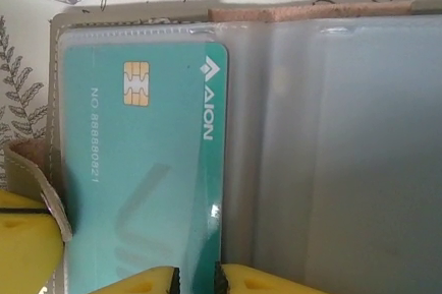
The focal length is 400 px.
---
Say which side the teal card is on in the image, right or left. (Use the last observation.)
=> left
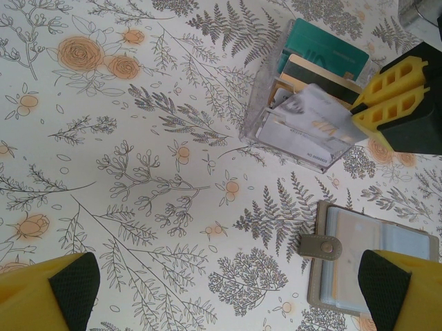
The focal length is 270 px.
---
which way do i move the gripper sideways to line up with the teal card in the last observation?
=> right
